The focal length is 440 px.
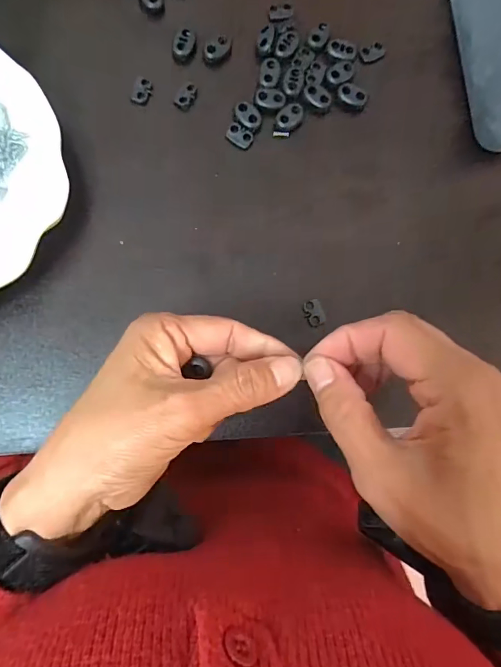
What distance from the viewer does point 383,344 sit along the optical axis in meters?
0.19

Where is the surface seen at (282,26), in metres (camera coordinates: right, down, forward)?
(0.022, -0.211, 0.299)

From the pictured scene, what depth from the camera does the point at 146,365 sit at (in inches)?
7.68

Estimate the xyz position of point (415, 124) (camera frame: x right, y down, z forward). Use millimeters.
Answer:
(115, -147, 306)

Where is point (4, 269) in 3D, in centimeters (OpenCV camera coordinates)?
(-14.4, -3.8, 25.5)

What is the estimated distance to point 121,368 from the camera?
19.4 cm

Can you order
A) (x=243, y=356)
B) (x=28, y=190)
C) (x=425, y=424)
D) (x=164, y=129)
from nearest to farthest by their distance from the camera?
(x=425, y=424)
(x=243, y=356)
(x=28, y=190)
(x=164, y=129)

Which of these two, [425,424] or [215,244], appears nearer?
[425,424]

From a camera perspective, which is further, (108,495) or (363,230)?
(363,230)

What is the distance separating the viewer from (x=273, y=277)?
0.29 m

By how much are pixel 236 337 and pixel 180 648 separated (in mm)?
125

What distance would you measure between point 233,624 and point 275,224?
0.734 ft

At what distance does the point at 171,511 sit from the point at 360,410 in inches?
4.62

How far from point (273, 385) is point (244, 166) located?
0.17m

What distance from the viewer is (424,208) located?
1.001ft

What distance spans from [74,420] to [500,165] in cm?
32.7

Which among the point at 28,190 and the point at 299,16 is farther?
the point at 299,16

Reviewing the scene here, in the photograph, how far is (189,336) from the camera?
0.21 m

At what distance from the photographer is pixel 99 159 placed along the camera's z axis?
0.933 feet

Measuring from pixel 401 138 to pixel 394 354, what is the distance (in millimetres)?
192

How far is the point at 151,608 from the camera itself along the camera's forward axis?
0.15 metres

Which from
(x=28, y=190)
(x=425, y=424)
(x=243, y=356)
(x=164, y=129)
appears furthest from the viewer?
(x=164, y=129)

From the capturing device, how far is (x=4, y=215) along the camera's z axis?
27.0cm
